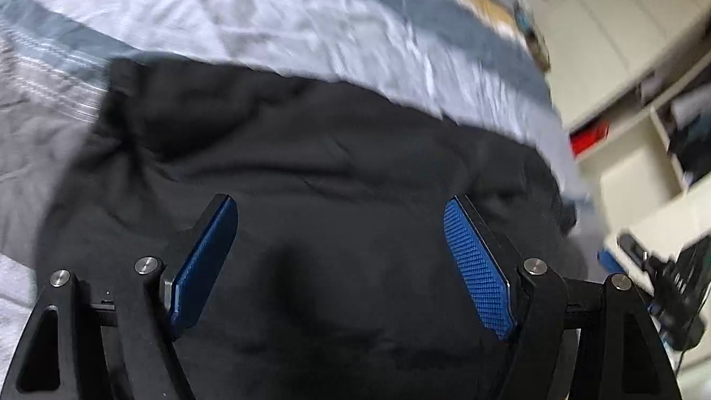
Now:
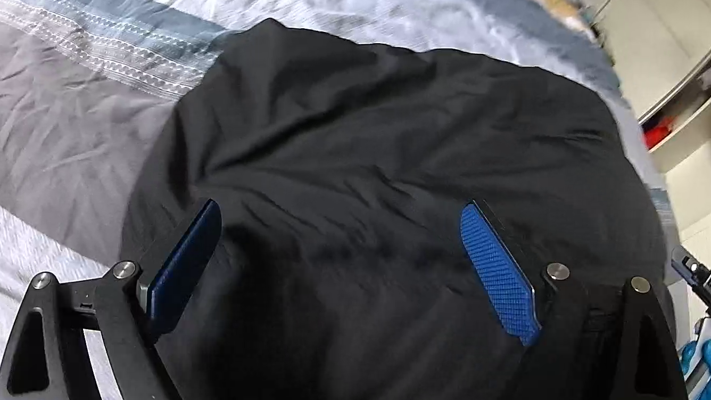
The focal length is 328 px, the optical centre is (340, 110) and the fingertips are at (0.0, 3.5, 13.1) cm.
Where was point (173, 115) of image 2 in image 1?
[84, 136]
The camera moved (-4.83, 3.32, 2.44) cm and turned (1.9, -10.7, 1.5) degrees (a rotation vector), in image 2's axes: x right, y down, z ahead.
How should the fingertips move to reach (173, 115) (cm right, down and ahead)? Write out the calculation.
Same point in image 1: (84, 136)
Lens distortion: too large to triangulate
Estimated depth ~ 16.5 cm
Right of the camera ~ -9.2 cm
Down from the camera ~ 0.3 cm
From the fingertips = (right, down, depth) - fingertips = (-9.2, 0.3, 16.5) - (0.0, 3.5, 13.1) = (-9.2, -3.2, 3.4) cm
Is that point where the fingertips would close? no
